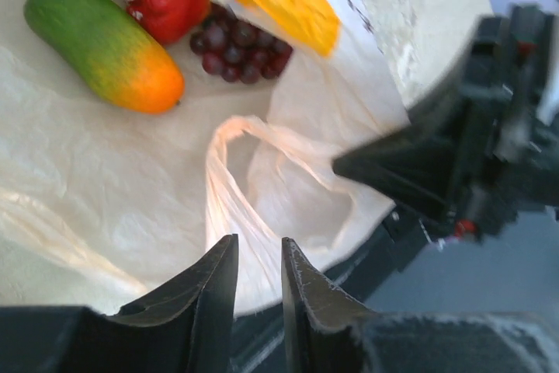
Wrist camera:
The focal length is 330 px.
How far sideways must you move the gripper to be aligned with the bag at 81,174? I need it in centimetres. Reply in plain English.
For the fingers to line up with the bag at 81,174, the hand should shift 15.9 centimetres left.

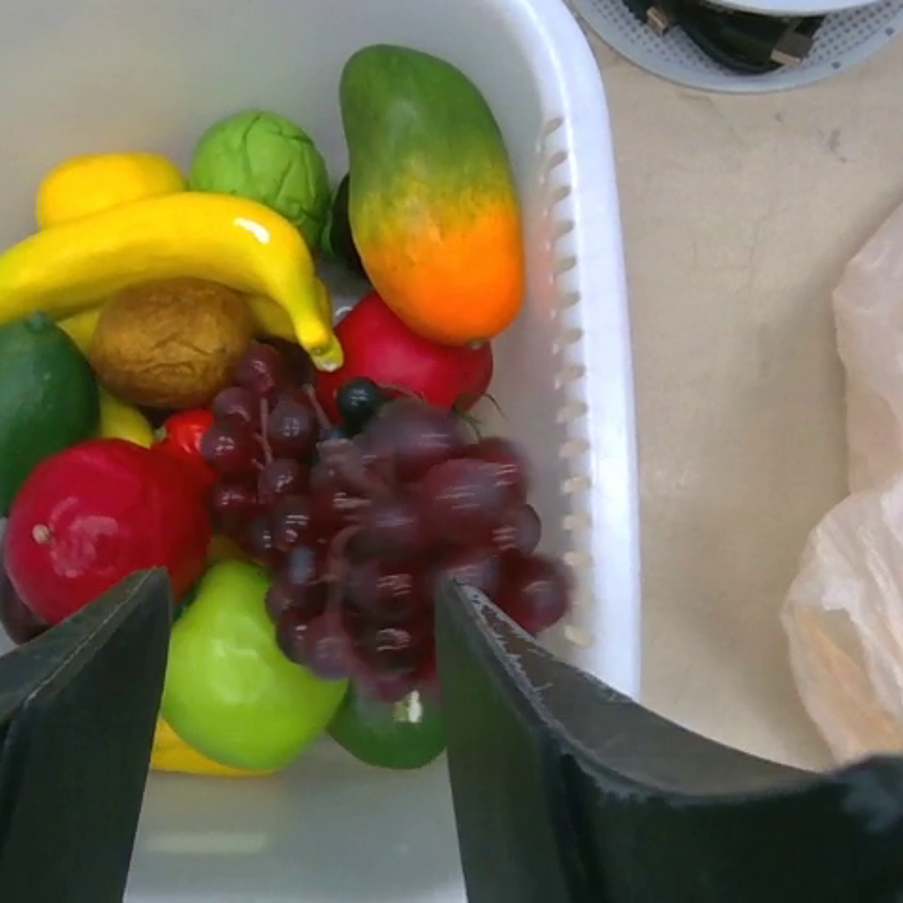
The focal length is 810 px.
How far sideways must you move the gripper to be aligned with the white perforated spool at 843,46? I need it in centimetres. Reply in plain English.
For the fingers to line up with the white perforated spool at 843,46, the hand should shift 25.5 centimetres right.

